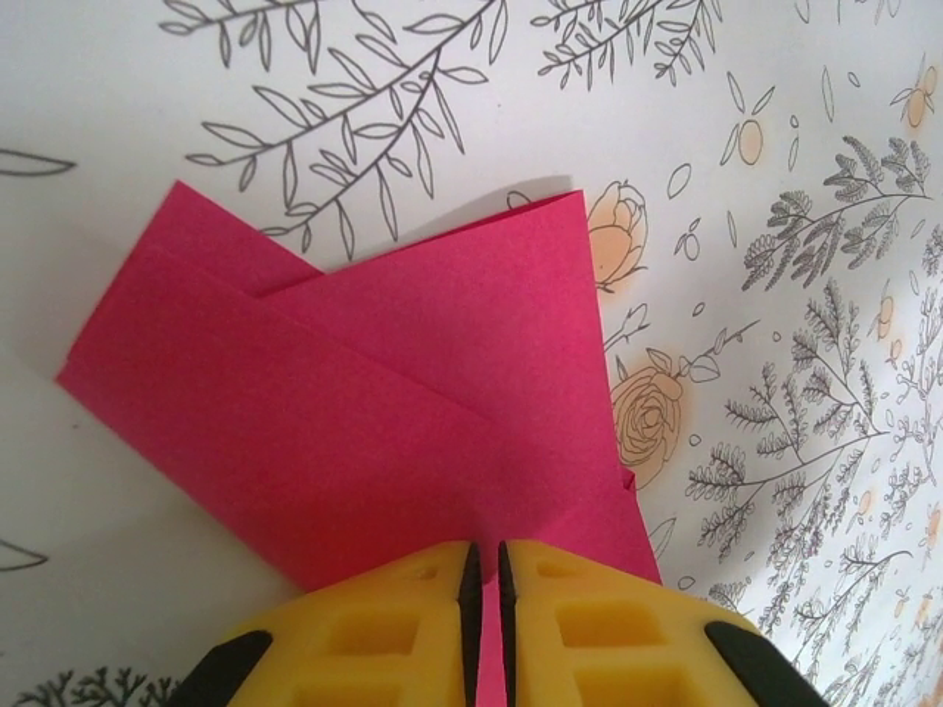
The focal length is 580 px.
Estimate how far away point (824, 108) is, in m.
0.137
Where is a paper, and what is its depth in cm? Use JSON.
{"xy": [398, 404], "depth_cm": 8.0}
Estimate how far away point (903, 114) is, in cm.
16.4
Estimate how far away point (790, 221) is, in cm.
13.7
